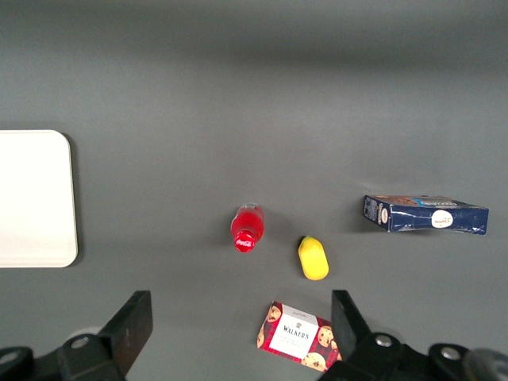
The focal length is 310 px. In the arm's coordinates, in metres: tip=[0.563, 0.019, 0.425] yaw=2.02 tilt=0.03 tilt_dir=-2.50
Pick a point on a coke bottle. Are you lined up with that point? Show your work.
Coke bottle: pixel (248, 225)
Going straight down, the gripper lands at: (255, 197)
Gap right in the image: about -0.009 m
Gap up in the image: about -0.026 m
Image right, in the arm's axes = (cos(yaw), sin(yaw)) = (cos(2.02), sin(2.02)) = (-0.434, 0.901)
Image up, in the arm's axes = (-sin(yaw), cos(yaw)) = (-0.901, -0.434)
Move = gap right * image right + gap up * image up = -0.009 * (-0.434, 0.901) + (-0.026) * (-0.901, -0.434) = (0.027, 0.003) m
Target = tip + move = (0.563, 0.019) + (0.027, 0.003) = (0.590, 0.022) m
Length of the move = sqrt(0.027^2 + 0.003^2) = 0.027 m
Lined up (within 0.02 m)? 0.027 >= 0.02, so no
